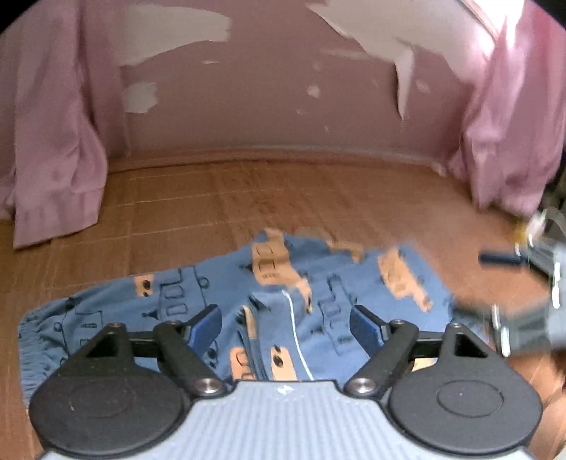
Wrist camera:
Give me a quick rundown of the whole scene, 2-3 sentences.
A crumpled blue cloth item with tan patches lies on a brown wooden surface. Behind it is a dusty pink wall with pale worn-looking areas, with pink drapes at the sides. Black gripper parts fill the bottom edge, and a blurry dark mechanical part shows at the right.
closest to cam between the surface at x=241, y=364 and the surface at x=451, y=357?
The surface at x=451, y=357.
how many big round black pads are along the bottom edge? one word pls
Two
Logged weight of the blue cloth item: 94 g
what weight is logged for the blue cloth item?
94 g
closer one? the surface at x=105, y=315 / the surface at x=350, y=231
The surface at x=105, y=315.
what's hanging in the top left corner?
Pink curtain fabric
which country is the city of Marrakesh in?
Marrakesh is in Morocco.
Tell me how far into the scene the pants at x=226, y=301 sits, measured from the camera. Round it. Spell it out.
Twenty-one centimetres.
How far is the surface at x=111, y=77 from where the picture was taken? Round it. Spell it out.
Thirty-one centimetres.
